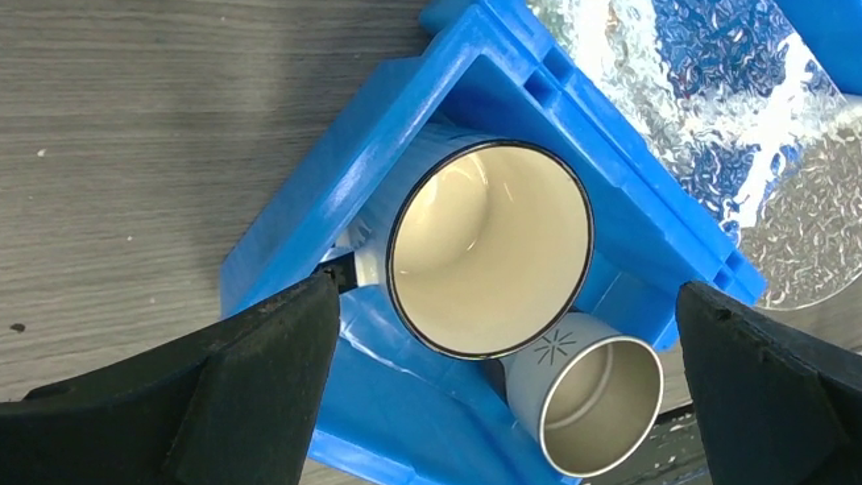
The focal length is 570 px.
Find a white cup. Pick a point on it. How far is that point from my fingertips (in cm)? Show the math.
Where the fingertips would meet: pixel (505, 287), depth ≈ 14.9 cm
White cup: pixel (595, 406), depth ≈ 32.1 cm
Ahead = object depth − fingertip depth = 32.1 − 14.9 = 17.2 cm
Right of the fingertips ≈ 4.8 cm
Down from the fingertips ≈ 8.8 cm
Total distance = √(ahead² + right² + down²) = √(17.2² + 4.8² + 8.8²) = 19.9 cm
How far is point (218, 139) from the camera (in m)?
0.253
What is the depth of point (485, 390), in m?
0.334
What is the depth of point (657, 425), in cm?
44.4
